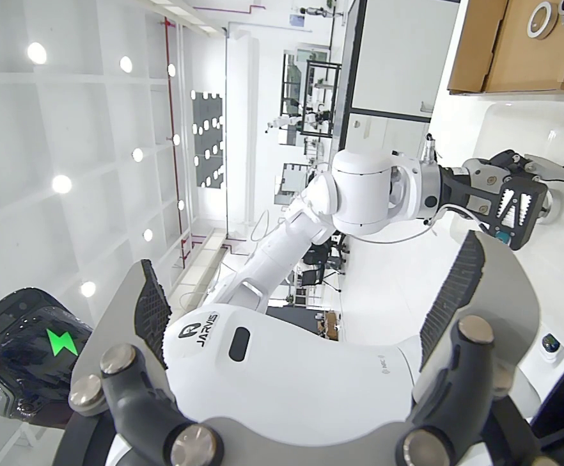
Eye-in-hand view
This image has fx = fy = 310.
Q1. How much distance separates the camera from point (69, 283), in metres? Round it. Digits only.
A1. 4.37

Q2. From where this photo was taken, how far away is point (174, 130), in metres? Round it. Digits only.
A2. 6.51

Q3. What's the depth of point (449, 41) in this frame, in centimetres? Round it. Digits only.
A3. 92

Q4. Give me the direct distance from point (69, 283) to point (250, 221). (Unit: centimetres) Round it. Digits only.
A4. 358

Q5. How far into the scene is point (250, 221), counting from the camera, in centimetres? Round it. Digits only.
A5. 710

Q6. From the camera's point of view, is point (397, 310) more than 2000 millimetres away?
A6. Yep

